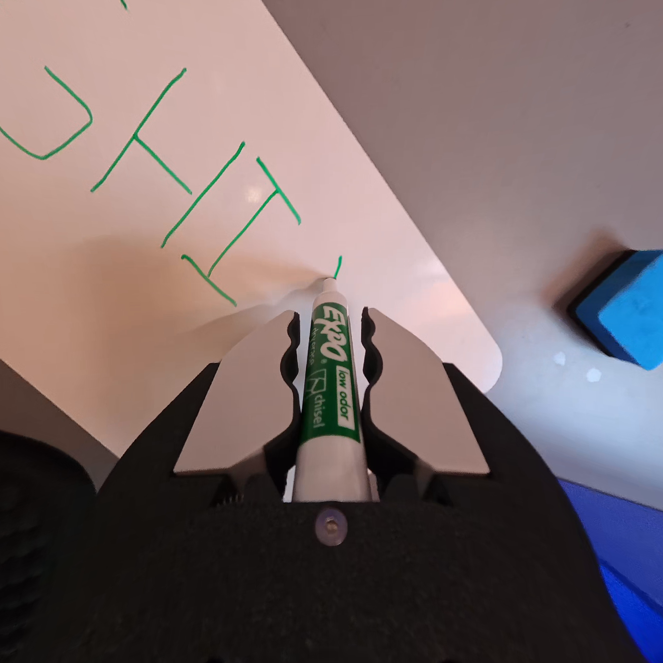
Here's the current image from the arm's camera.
- estimated depth of the surface at (98, 392): 17 cm
- nearest to cam (the surface at (46, 396)|the surface at (265, 436)): the surface at (265, 436)
- viewer distance to the surface at (409, 101): 14 cm
